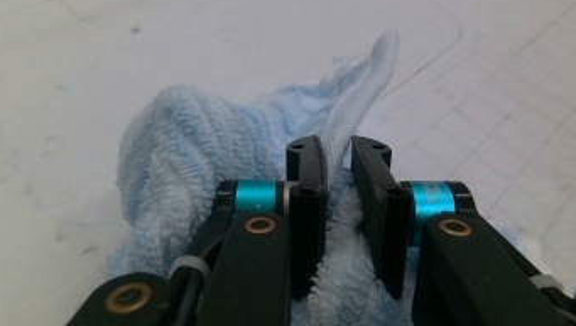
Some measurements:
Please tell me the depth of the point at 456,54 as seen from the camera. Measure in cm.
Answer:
23.5 centimetres
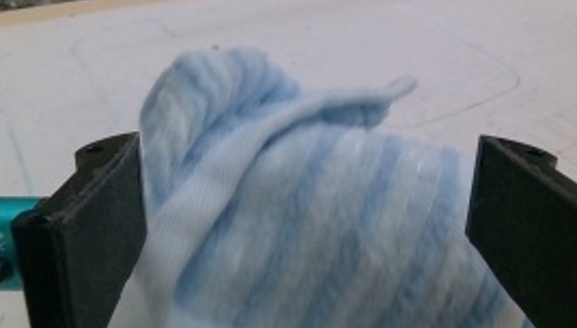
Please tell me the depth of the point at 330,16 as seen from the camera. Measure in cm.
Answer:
39.7 centimetres
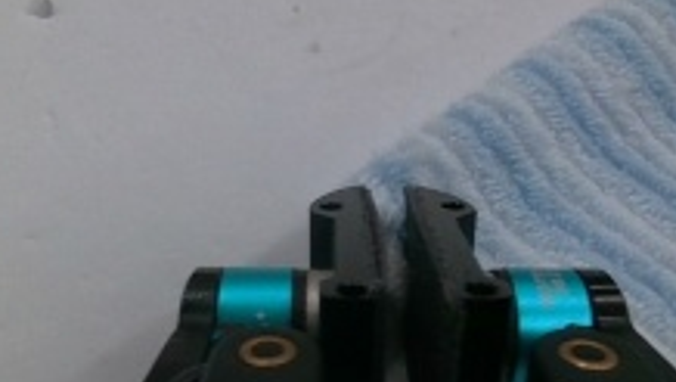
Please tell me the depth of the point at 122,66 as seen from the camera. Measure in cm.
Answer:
13.8 centimetres
